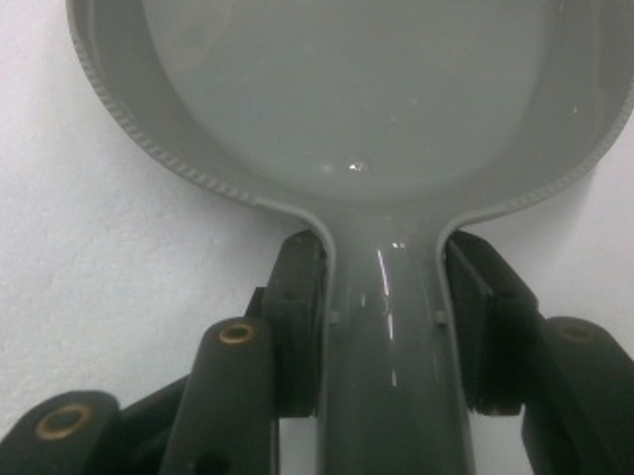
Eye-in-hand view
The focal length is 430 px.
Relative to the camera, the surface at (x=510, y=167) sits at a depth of 123 mm.
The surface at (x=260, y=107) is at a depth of 144 mm.
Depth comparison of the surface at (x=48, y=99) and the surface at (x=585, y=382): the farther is the surface at (x=48, y=99).
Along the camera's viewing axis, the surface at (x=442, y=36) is 162 mm out.
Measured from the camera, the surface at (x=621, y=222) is 141 mm away.
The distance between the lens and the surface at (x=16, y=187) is 136 mm.
